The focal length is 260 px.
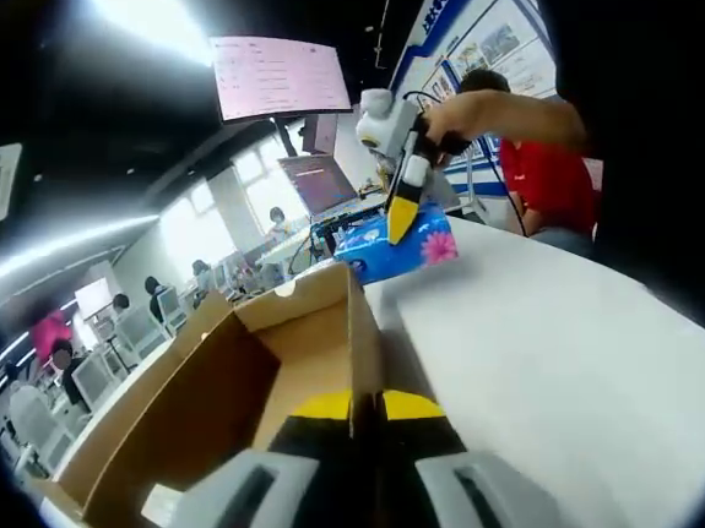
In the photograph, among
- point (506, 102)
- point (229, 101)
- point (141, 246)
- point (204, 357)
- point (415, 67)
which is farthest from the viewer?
point (141, 246)

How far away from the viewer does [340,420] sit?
7.4cm

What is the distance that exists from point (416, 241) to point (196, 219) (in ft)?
14.15

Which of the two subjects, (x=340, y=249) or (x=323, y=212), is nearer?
(x=340, y=249)

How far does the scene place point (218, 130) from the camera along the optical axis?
2.71 metres

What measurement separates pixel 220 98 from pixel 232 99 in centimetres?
4.0

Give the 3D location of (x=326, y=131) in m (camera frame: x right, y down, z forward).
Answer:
(-0.173, -0.875, 1.541)

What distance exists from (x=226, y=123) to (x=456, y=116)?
622 mm

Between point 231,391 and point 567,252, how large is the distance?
1.320 ft

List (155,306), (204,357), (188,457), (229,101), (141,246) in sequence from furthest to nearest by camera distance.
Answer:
(141,246) > (155,306) > (229,101) > (204,357) > (188,457)

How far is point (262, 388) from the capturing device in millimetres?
247

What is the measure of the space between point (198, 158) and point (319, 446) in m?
3.89

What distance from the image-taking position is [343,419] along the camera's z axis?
75mm

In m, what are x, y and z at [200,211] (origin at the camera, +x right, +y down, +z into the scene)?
(-2.466, -0.884, 3.613)

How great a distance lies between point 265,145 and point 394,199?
4011 mm

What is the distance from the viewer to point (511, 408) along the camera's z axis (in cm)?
11.8

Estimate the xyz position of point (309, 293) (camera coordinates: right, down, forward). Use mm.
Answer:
(-45, 31, 267)

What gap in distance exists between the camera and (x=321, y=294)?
268mm

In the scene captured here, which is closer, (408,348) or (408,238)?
(408,348)

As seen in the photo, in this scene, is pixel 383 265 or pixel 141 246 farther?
pixel 141 246

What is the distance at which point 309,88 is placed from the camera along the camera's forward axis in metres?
0.78

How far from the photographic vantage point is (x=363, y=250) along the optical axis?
27.9 centimetres

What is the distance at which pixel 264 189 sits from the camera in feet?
12.15
